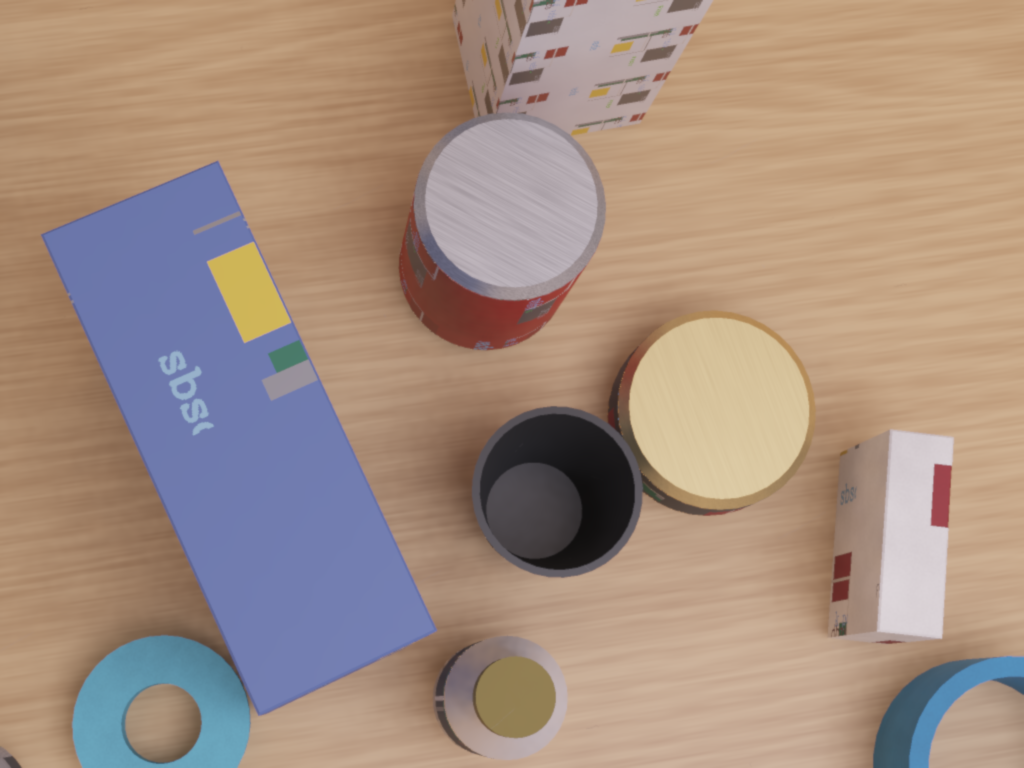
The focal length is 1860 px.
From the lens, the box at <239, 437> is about 23 inches away.
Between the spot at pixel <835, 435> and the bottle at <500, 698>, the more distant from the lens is the spot at pixel <835, 435>.
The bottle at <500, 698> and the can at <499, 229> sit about 7 inches from each other.
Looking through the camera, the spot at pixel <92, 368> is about 31 inches away.
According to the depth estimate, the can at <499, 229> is 28 inches from the camera.
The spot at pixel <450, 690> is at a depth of 28 inches.
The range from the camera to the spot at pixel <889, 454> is 29 inches.
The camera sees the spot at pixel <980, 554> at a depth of 32 inches.
